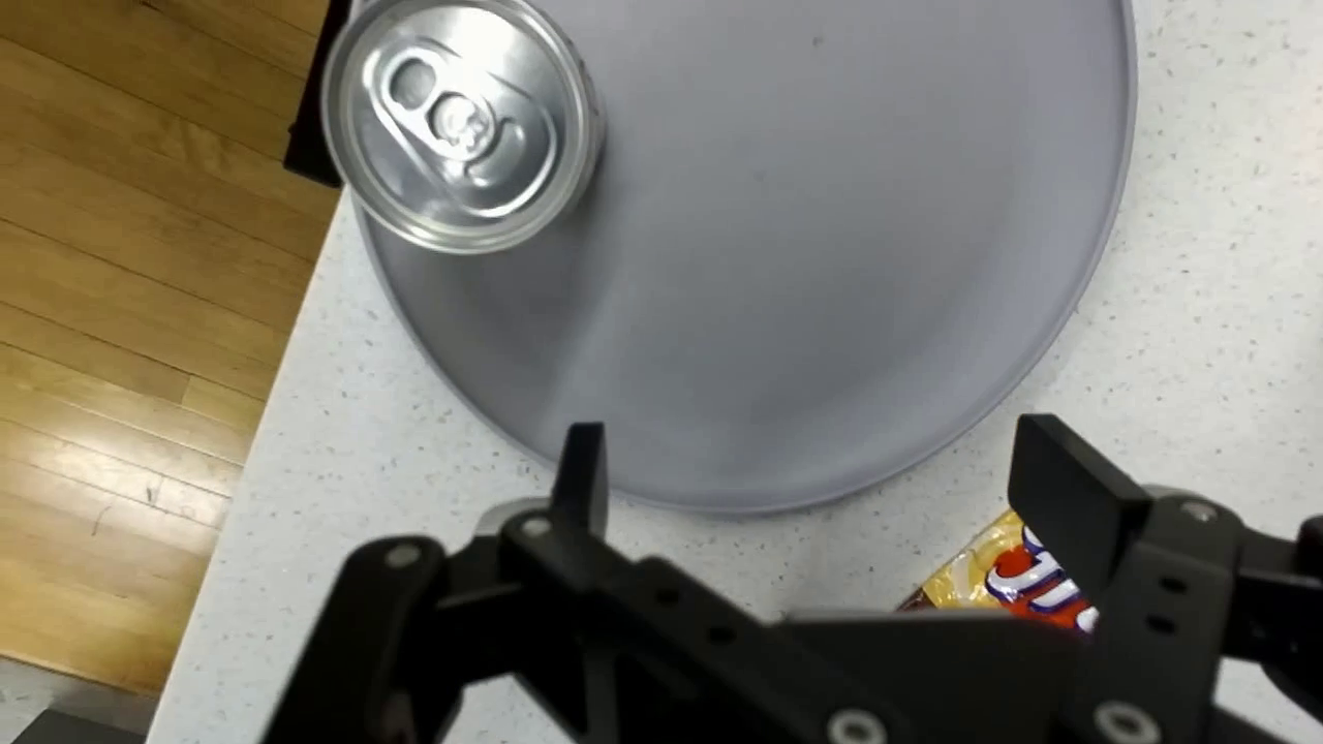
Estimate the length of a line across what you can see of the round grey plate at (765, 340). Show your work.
Real size: about 25.7 cm
Edge pixels: (371, 256), (1099, 256)
Size in pixels = 1099 - 371 = 728 px
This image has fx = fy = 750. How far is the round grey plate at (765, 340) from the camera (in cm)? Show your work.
Depth = focal length * real size / size in pixels = 750 * 25.7 / 728 = 26.5 cm
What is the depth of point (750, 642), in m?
0.081
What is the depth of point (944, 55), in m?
0.261
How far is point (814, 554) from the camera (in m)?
0.321
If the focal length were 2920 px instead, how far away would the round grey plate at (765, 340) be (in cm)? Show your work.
Depth = focal length * real size / size in pixels = 2920 * 25.7 / 728 = 103.1 cm
